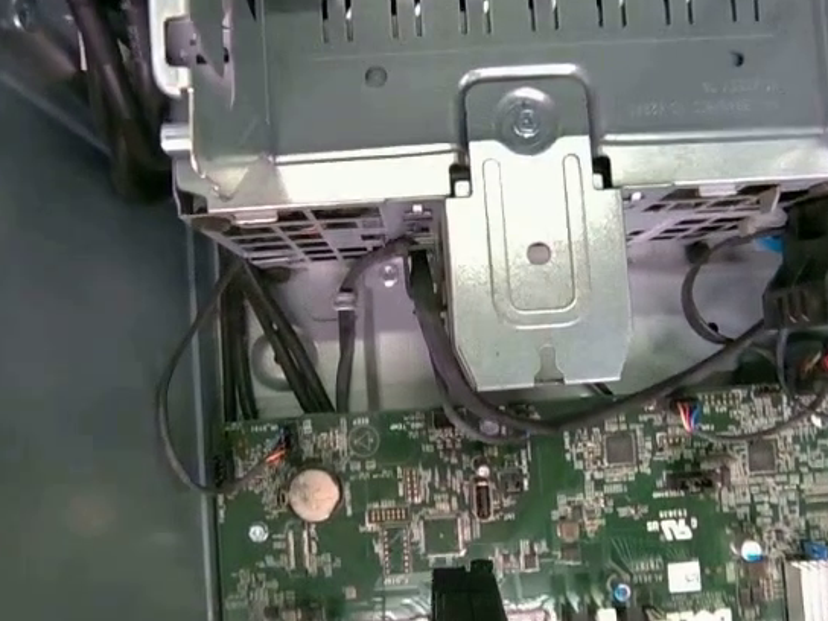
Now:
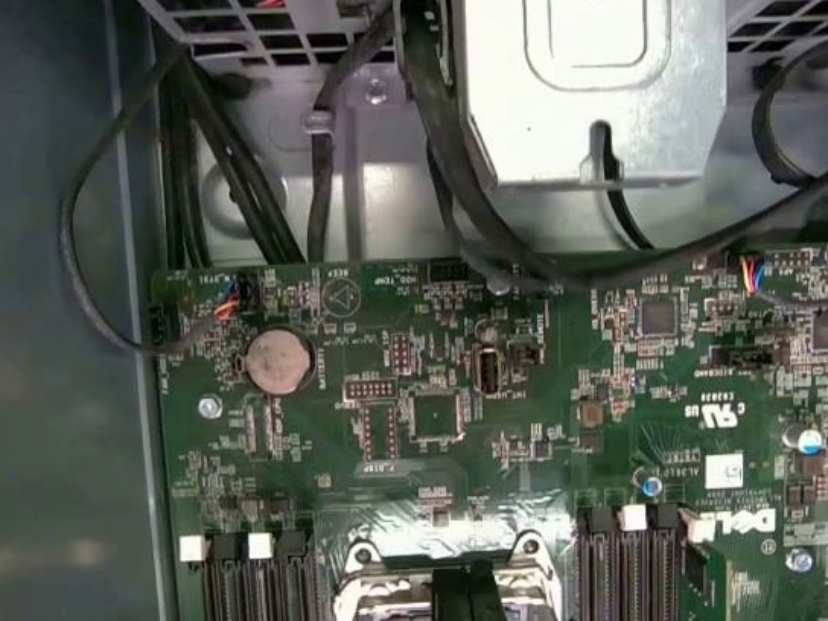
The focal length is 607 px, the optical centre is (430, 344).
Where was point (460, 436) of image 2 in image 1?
[462, 552]
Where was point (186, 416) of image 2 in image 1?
[238, 540]
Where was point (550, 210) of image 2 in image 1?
hidden
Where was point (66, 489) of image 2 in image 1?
[156, 609]
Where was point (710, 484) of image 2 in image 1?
[673, 588]
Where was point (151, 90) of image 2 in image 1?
[219, 294]
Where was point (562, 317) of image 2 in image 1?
[541, 452]
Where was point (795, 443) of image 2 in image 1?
[740, 552]
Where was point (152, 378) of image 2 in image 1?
[212, 510]
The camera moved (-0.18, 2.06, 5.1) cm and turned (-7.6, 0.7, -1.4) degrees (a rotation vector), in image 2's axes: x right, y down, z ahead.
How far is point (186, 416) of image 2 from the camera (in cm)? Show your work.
Match in image 1: (238, 540)
Lens distortion: small
Without the rotation = (238, 540) rotated by (7.6, -0.7, 1.4) degrees = (233, 450)
Shift in x = 233 - 186 = 47 px
Pixels from centre = 233 - 430 = -197 px
Depth = (focal length * move right - pixels from centre * move ahead) / shift = (607 * (-0.18) - (-197) * 5.1) / 47 = (-109.26 - (-1004.7)) / 47 = 895.44 / 47 = 19.1 cm
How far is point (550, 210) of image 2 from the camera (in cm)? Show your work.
Match in image 1: hidden, so can't triangulate
Depth ~ 20.6 cm
